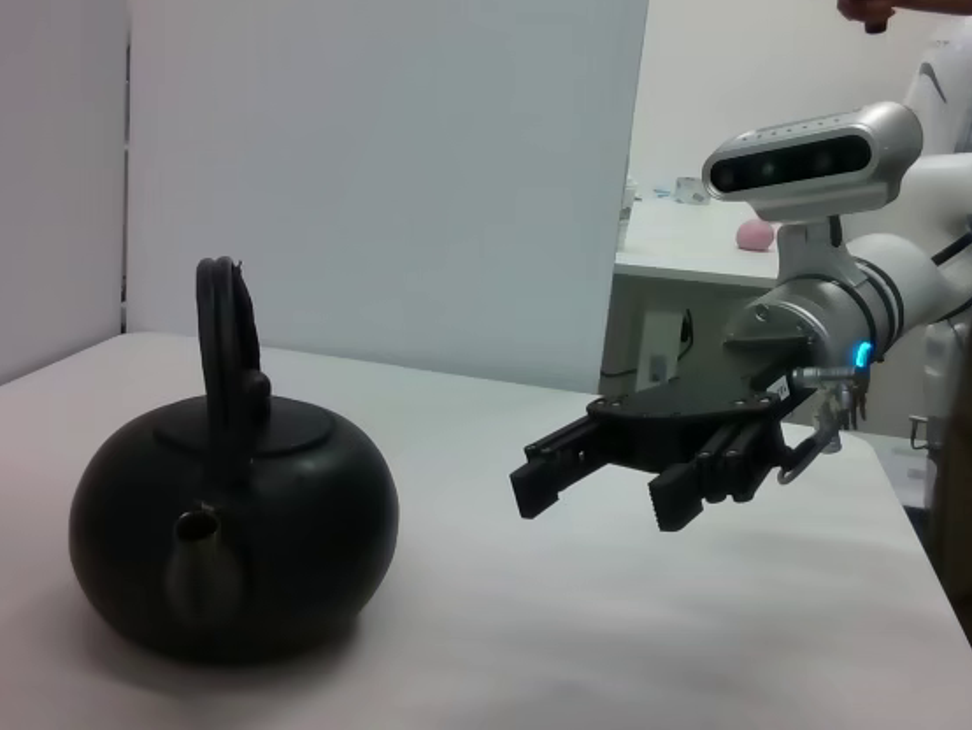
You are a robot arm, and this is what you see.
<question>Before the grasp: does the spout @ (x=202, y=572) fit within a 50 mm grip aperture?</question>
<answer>yes</answer>
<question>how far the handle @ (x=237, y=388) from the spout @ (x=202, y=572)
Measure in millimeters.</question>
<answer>78</answer>
